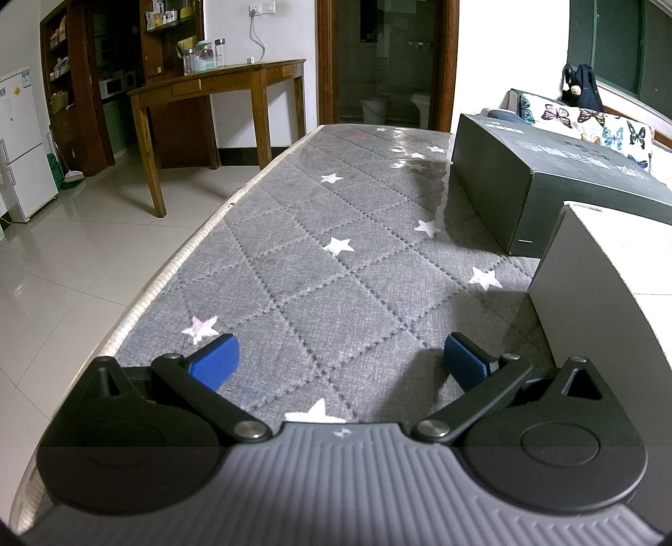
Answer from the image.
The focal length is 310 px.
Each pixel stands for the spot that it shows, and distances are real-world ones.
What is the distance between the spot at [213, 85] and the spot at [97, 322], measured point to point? Around 1.18 m
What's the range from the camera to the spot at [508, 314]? Around 0.18 m
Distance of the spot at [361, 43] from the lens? Around 2.79 m
